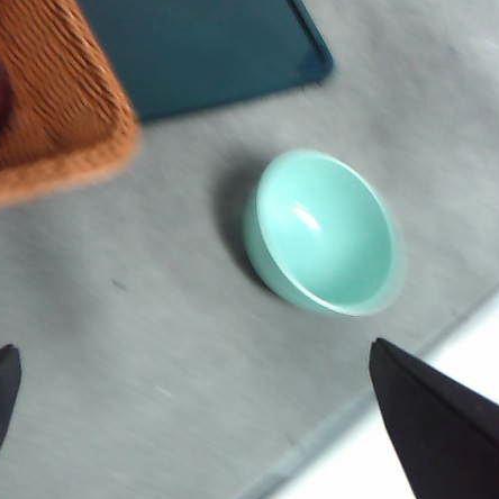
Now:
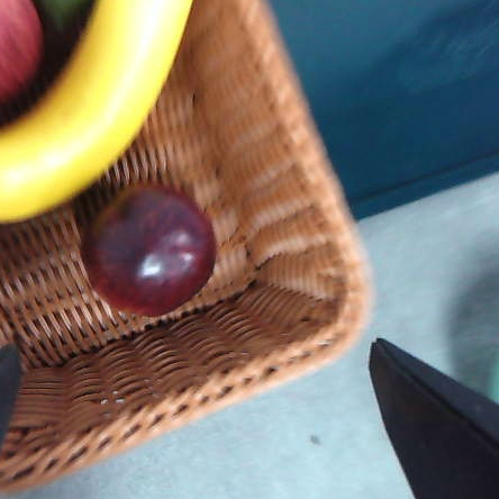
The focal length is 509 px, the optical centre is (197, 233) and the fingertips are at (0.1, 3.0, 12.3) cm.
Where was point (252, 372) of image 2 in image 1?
[42, 166]
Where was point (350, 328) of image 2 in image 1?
[121, 144]
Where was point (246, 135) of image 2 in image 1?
[35, 26]
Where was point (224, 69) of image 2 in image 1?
out of view
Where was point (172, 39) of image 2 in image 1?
out of view
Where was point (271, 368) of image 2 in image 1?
[59, 164]
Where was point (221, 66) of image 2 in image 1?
out of view
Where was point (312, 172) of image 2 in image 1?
[86, 39]
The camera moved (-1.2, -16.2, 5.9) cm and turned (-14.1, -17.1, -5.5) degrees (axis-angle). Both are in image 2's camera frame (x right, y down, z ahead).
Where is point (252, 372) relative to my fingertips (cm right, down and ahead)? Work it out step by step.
Same point in image 1: (42, 166)
Lens distortion: small
With the camera's turn undone = (42, 166) rotated by (14.1, 17.1, 5.5) degrees = (207, 29)
Parallax in y = 29 - 372 = -343 px
Pixels from centre = 29 - 233 = -204 px
Depth = (focal length · move down - pixels from centre · move ahead) / parallax = (509 · (-16.2) - (-204) · 5.9) / (-343) = (-8245.8 - (-1203.6)) / (-343) = -7042.2 / (-343) = 20.5 cm
Right of the camera = (x - centre x) · depth / focal length = (252 - 197) · 20.5 / 509 = 2.2 cm
Down from the camera = (y - centre y) · depth / focal length = (372 - 233) · 20.5 / 509 = 5.6 cm
Offset = (right, down, depth) - fingertips = (2.2, 5.6, 20.5) - (0.1, 3.0, 12.3) = (2.1, 2.6, 8.2) cm
Would the fingertips close on that exact spot? no
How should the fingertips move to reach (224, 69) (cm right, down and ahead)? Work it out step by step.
Same point in image 1: out of view, so can't triangulate
Depth by eye ≈ 25.8 cm
Right of the camera = (x - centre x) · depth / focal length = (224 - 197) · 25.8 / 509 = 1.4 cm
Down from the camera = (y - centre y) · depth / focal length = (69 - 233) · 25.8 / 509 = -8.3 cm
Offset = (right, down, depth) - fingertips = (1.4, -8.3, 25.8) - (0.1, 3.0, 12.3) = (1.3, -11.3, 13.5) cm
Would the fingertips close on that exact spot? no
